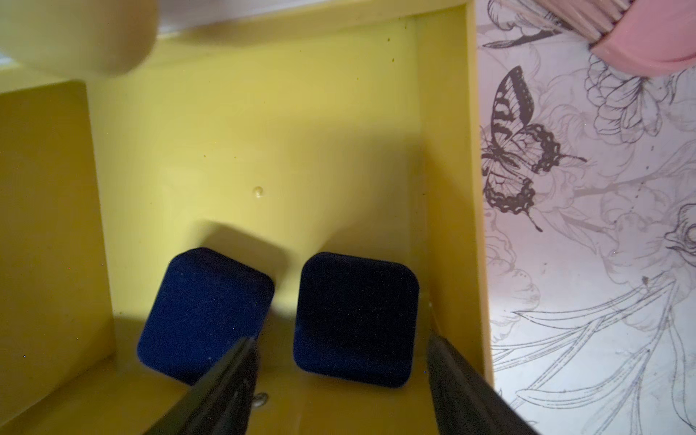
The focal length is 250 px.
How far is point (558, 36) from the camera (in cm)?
14.1
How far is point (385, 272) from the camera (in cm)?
12.3
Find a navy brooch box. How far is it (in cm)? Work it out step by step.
Pixel: (355, 319)
Edge pixels: (297, 310), (416, 328)
Span in the image = sqrt((416 - 297)**2 + (328 - 310)**2) = 120 px
Actual span ~ 6.0 cm
Depth = focal length * actual span / span in the image = 250 * 6.0 / 120 = 12.5 cm
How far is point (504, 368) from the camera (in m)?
0.145
